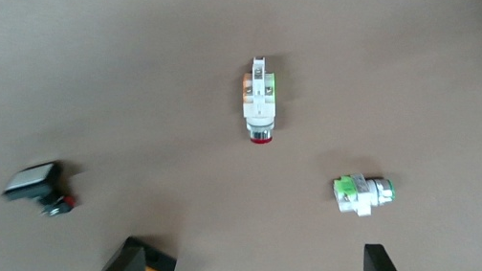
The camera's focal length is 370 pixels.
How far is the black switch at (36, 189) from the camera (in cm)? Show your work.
Actual size: about 5.4 cm
Edge pixels: (28, 168), (46, 214)
Apparent size = sqrt((46 - 28)^2 + (214 - 168)^2) = 49 px
Depth = focal length * actual size / apparent size = 370 * 5.4 / 49 = 40.8 cm
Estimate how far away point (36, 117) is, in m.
0.380
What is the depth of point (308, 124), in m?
0.397
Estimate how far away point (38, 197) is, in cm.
39.6
